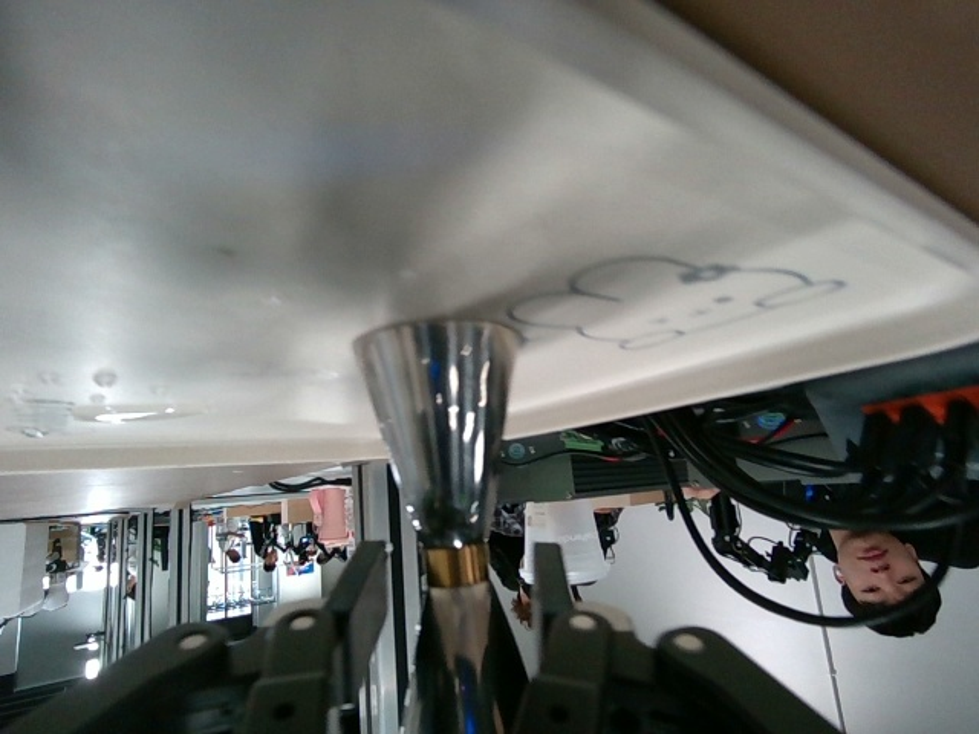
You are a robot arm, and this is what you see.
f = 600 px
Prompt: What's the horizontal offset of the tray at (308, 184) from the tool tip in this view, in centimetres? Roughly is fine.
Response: 1 centimetre left.

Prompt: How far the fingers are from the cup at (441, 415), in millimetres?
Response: 61 millimetres.

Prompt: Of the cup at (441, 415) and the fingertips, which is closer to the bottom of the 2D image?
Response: The fingertips are nearer the bottom of the 2D image than the cup at (441, 415).

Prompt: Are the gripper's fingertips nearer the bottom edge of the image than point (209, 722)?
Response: No.

